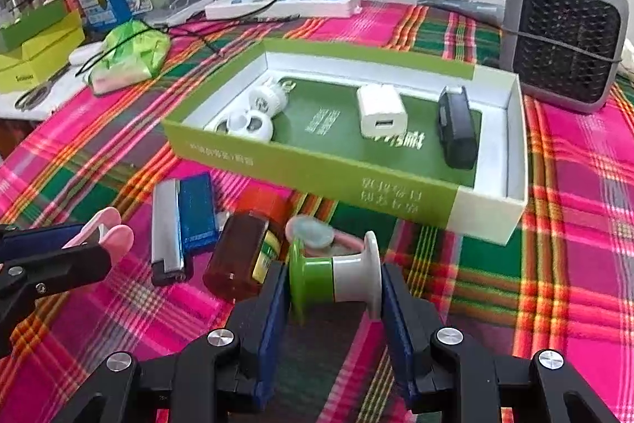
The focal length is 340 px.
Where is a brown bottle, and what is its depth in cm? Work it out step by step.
Position in the image: (250, 243)
Edge pixels: (222, 233), (278, 257)
Size in pixels = sqrt((278 - 222)^2 + (257 - 233)^2) = 61 px
Physical size: about 2.9 cm
Distance = focal length * physical size / size in pixels = 340 * 2.9 / 61 = 16.2 cm
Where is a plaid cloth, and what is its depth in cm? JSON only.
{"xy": [612, 270], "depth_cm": 15.0}
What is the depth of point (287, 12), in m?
0.465
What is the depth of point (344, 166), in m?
0.181
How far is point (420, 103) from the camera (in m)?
0.271
